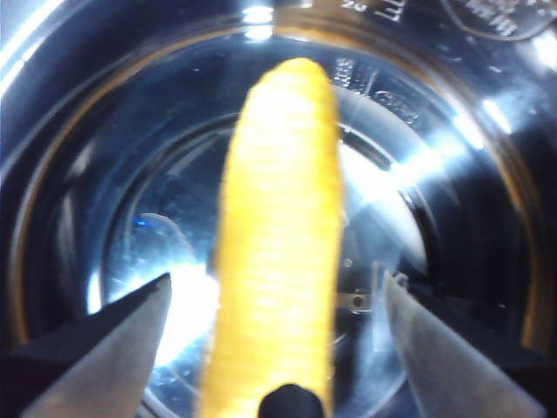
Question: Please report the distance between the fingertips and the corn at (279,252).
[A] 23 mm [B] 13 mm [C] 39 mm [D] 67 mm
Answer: C

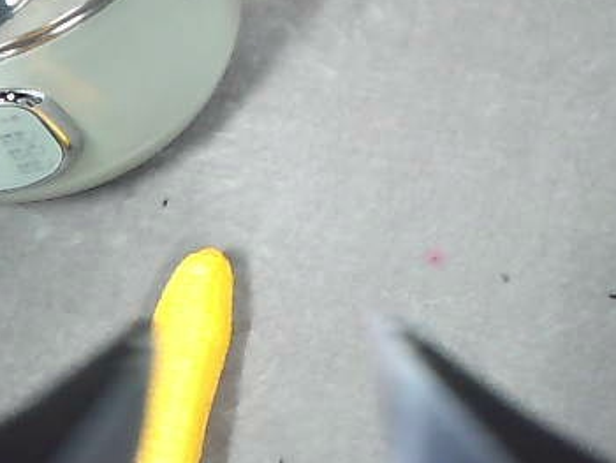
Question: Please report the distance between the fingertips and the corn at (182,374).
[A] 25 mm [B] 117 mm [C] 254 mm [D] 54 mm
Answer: C

